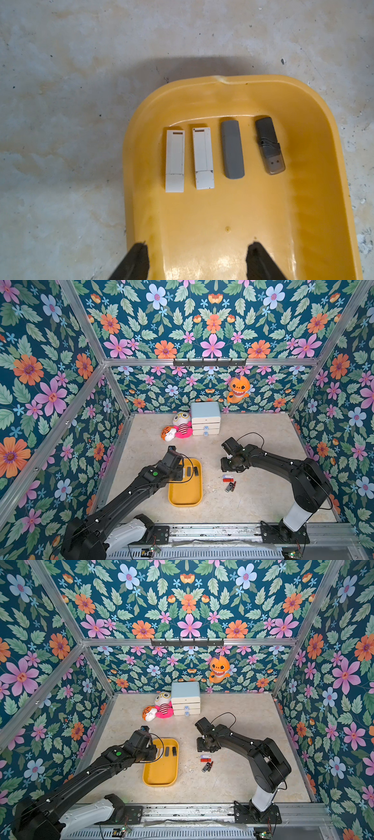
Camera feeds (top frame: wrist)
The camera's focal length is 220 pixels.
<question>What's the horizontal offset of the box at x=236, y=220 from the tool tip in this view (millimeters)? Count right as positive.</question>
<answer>34</answer>
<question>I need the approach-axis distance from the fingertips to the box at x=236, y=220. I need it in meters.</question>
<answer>0.091</answer>
